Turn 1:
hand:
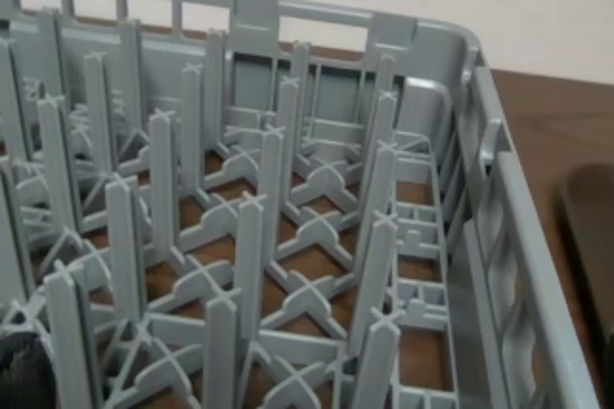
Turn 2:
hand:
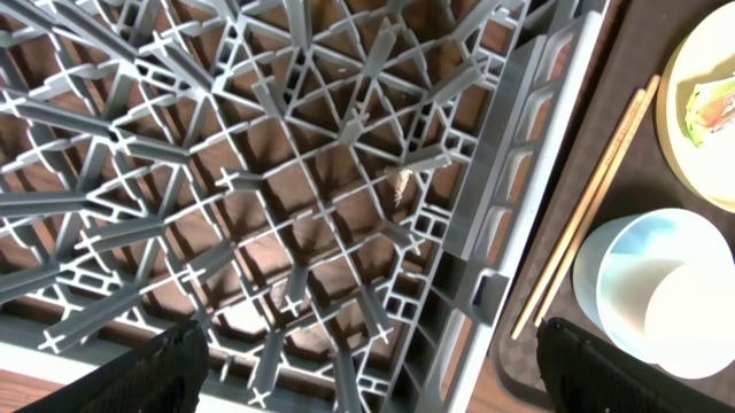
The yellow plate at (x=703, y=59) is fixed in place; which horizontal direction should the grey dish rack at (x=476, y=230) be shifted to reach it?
right
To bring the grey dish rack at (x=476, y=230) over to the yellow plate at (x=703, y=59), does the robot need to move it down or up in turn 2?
up
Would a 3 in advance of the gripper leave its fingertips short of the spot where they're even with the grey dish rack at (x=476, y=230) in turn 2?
yes
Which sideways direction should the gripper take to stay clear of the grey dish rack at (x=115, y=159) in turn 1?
right
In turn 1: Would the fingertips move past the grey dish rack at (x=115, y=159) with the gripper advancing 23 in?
yes
